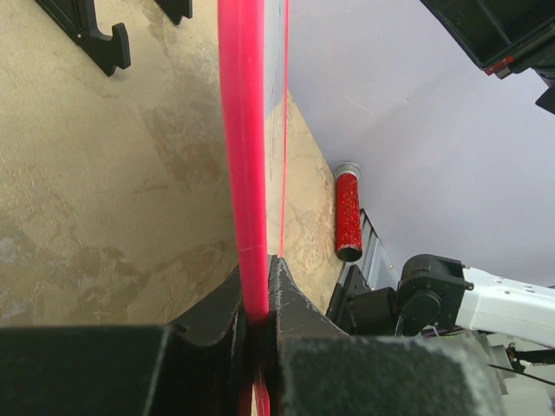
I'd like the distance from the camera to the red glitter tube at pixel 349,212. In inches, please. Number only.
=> 22.4
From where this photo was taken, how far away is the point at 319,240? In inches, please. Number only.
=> 19.4
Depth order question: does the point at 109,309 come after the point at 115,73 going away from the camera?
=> no
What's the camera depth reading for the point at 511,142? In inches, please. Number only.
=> 22.7
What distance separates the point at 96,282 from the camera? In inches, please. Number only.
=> 7.9
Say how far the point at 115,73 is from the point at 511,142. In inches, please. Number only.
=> 24.0
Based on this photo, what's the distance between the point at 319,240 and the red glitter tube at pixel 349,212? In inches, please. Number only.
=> 4.0
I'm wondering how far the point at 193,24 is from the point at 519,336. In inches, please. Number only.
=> 20.5
